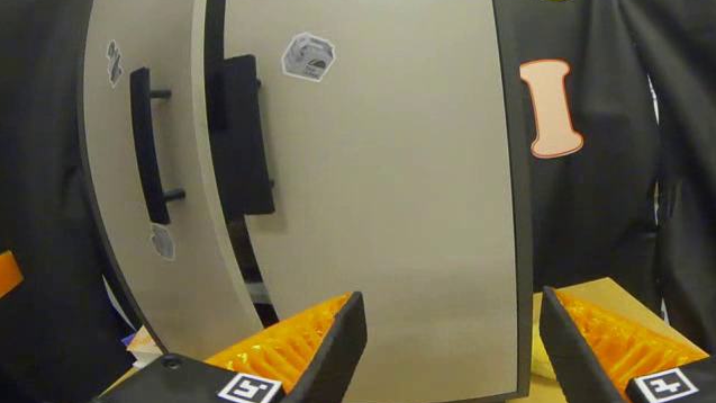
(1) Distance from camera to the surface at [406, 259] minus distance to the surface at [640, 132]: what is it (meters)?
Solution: Around -0.464 m, I think.
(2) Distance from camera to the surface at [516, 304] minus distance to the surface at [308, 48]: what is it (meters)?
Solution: Around 0.086 m, I think.
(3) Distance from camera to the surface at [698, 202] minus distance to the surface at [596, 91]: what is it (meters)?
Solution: Around -0.206 m, I think.
